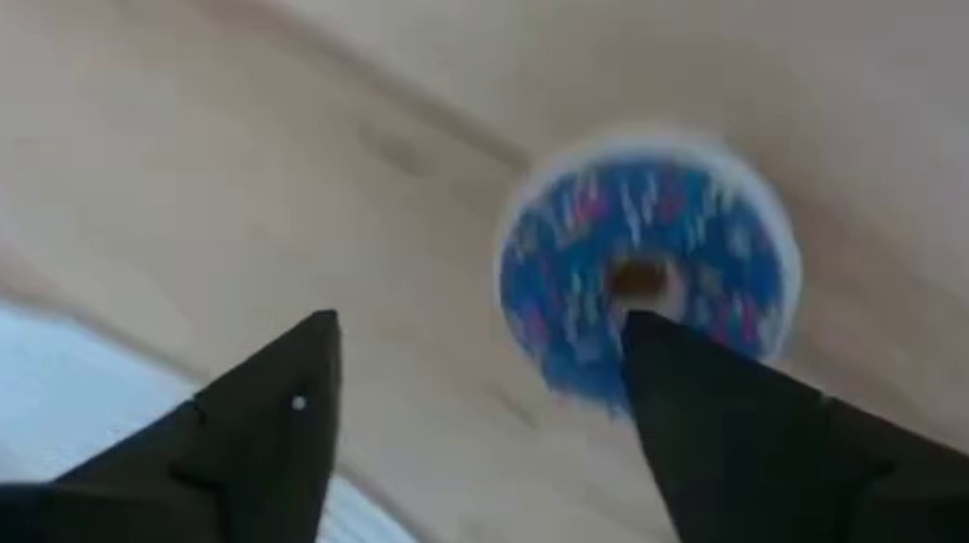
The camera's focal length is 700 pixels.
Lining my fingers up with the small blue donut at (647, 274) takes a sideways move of 2.7 centimetres right.
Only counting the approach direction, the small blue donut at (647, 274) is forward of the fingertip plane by 0.6 centimetres.
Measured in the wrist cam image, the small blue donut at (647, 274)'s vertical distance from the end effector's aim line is 0.8 centimetres up.
